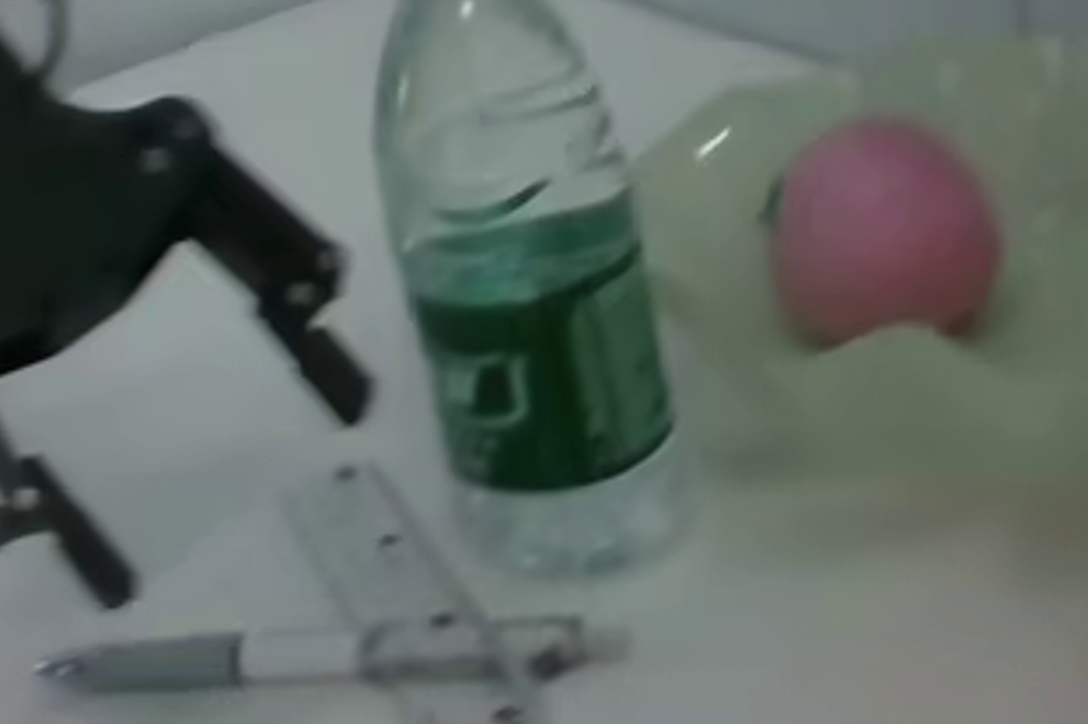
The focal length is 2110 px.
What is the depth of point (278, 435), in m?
0.64
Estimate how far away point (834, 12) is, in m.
0.80
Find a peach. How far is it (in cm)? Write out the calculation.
Location: (886, 229)
Edge pixels: (770, 238), (996, 217)
Span in pixels = sqrt((996 - 770)^2 + (238 - 217)^2) = 227 px
Real span ≈ 6.2 cm
Distance from the camera = focal length * real span / span in pixels = 2110 * 6.2 / 227 = 57.6 cm
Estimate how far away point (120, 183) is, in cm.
44.6
